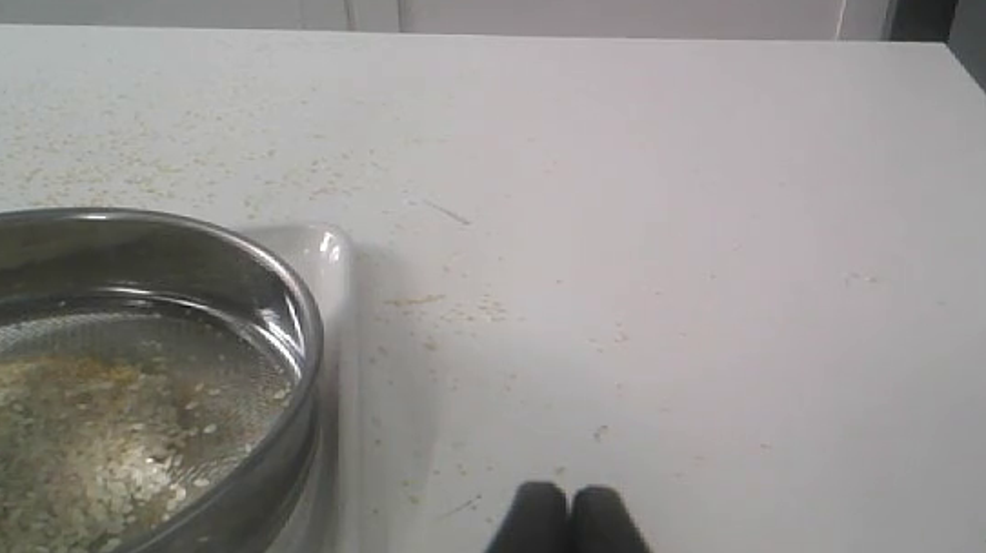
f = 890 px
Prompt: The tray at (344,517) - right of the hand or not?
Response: no

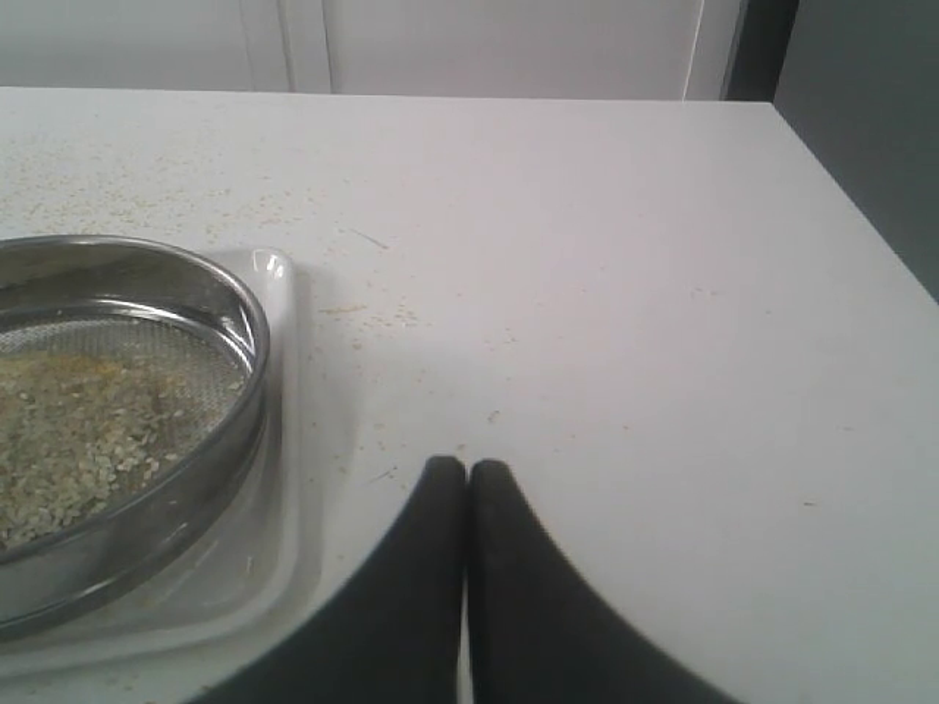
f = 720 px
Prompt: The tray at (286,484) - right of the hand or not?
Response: no

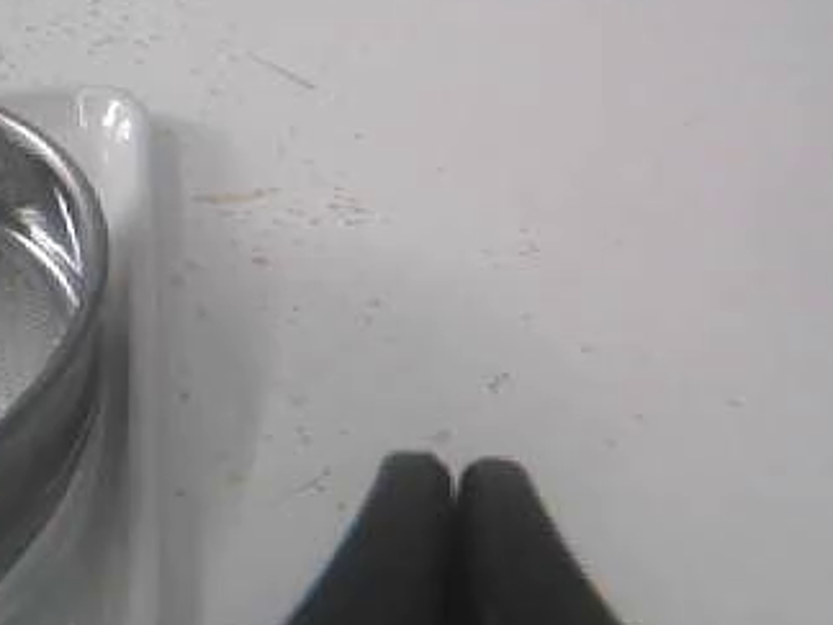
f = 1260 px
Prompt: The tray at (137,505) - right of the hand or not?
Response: no

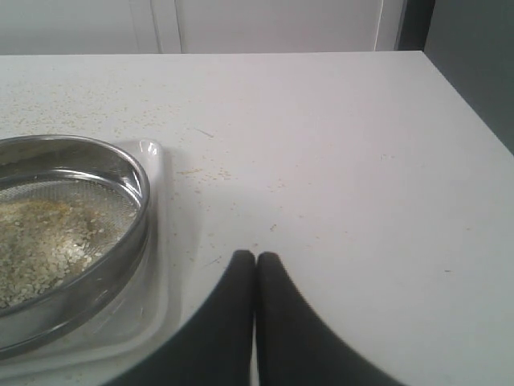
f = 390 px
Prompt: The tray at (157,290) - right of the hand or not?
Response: no

